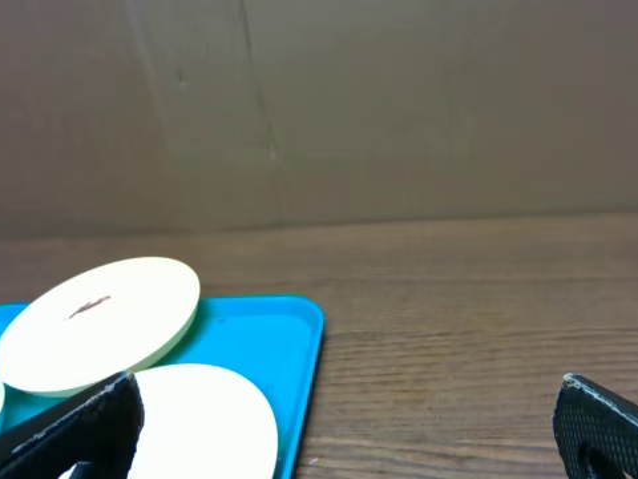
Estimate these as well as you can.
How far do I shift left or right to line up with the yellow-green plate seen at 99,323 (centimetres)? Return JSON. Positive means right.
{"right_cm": -25.8}

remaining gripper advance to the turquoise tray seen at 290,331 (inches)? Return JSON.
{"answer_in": 10.4}

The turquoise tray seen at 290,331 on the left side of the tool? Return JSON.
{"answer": true}

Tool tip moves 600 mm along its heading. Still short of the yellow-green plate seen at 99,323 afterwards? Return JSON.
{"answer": false}

